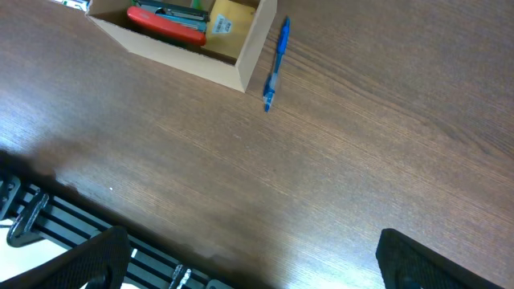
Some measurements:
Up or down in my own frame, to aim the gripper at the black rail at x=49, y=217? down
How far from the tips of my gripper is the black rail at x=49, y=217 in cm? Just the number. 40.7
